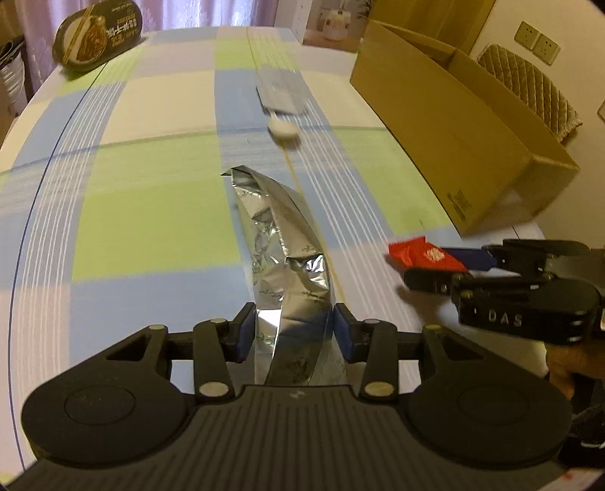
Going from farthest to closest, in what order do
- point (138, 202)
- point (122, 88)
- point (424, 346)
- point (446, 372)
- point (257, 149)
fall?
1. point (122, 88)
2. point (257, 149)
3. point (138, 202)
4. point (424, 346)
5. point (446, 372)

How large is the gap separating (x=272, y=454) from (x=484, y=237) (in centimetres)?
34.4

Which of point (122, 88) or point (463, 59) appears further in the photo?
point (463, 59)

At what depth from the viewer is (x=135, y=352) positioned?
75 millimetres

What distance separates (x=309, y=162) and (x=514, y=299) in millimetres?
236

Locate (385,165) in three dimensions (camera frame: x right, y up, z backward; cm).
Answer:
(10.6, 9.2, -32.2)

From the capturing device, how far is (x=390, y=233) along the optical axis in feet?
0.863

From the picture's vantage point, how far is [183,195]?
0.241 m

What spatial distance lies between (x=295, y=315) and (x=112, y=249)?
17.2cm

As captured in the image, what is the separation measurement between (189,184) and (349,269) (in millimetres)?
165

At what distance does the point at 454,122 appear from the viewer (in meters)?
0.252

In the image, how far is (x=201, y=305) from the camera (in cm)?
19.1

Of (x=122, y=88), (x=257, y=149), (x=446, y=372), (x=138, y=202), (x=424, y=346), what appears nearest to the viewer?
(x=446, y=372)

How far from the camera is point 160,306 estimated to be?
0.601 ft

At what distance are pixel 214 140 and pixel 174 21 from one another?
4.395 ft

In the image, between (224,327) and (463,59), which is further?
(463,59)

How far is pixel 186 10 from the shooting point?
965mm

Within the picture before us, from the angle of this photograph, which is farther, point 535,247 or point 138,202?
point 138,202

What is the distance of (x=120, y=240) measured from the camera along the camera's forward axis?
203 millimetres

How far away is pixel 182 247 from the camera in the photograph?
21.3 cm

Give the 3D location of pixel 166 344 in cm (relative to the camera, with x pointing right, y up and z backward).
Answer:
(-4.4, -3.5, -8.4)

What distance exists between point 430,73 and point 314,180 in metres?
0.193

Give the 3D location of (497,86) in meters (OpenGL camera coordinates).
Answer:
(0.343, 0.267, -0.340)
